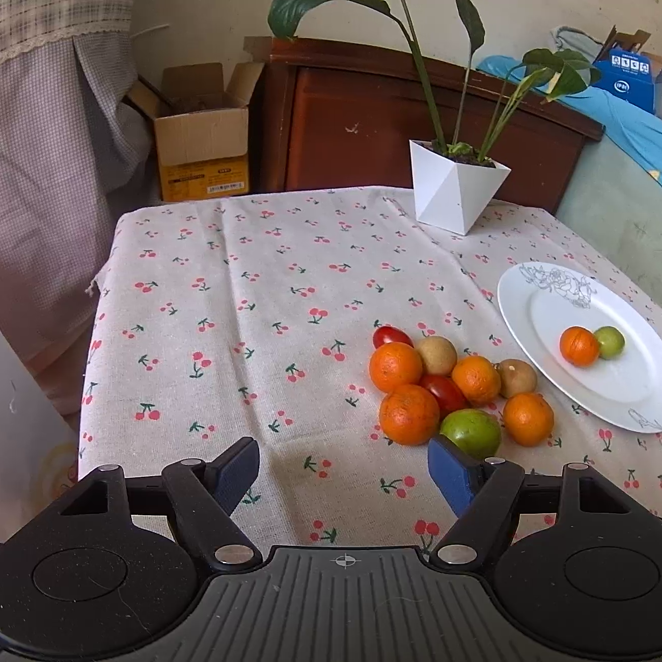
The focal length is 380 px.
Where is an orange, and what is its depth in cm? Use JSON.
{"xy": [409, 410], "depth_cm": 18.4}
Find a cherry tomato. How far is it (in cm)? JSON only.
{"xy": [386, 334], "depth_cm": 23.2}
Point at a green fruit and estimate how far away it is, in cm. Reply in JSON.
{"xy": [474, 431], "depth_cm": 17.6}
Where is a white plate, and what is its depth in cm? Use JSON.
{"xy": [635, 391], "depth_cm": 24.7}
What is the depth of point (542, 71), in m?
0.273
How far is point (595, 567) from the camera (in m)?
0.049
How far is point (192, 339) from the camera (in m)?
0.218
